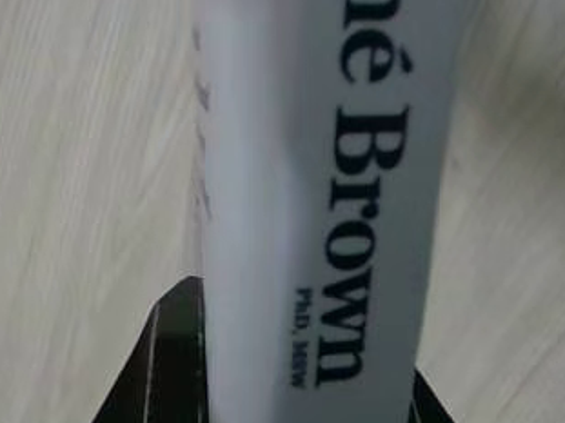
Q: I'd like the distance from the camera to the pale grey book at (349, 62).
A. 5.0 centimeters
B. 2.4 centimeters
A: A.
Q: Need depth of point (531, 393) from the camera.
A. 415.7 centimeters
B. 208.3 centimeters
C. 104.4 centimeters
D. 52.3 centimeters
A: D.
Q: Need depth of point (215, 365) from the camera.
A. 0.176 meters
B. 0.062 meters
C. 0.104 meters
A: B.
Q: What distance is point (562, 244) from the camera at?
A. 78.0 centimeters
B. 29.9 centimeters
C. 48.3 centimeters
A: C.
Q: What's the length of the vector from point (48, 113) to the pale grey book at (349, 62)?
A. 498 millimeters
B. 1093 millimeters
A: A.
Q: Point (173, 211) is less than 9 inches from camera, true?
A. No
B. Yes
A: A.
